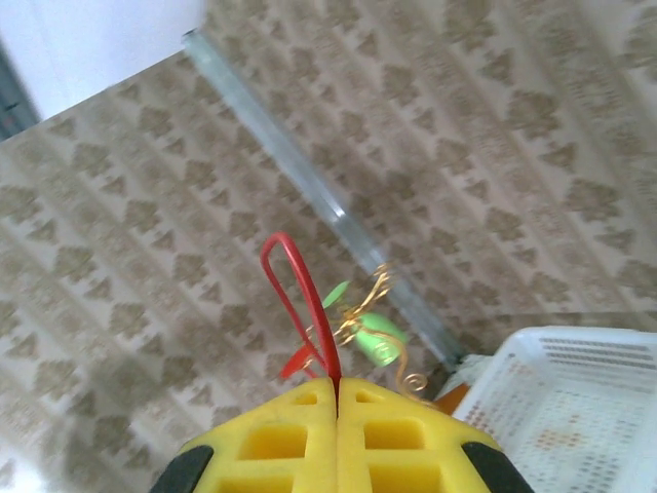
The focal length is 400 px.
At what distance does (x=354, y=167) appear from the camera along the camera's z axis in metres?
0.793

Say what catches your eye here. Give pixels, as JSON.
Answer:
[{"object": "red cable", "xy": [311, 298]}]

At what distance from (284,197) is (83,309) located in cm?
44.1

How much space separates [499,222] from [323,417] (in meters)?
0.626

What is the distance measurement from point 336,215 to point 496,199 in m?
0.383

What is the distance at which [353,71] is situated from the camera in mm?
631

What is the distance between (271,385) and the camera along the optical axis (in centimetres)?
80.9

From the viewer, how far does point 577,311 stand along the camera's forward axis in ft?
2.105

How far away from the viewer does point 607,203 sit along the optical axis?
49.3 centimetres

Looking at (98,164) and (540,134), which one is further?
(98,164)

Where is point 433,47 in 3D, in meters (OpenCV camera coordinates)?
(0.132, -0.256, 0.514)

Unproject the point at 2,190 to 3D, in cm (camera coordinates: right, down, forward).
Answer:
(-56.4, -9.5, 67.9)

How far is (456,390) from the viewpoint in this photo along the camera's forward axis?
32.09 inches

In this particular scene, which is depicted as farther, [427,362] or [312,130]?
[427,362]

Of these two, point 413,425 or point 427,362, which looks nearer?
point 413,425

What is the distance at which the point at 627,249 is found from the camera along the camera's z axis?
51.2 centimetres

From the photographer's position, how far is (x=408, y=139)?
0.649 m

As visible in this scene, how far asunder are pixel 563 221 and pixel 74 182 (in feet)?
2.672
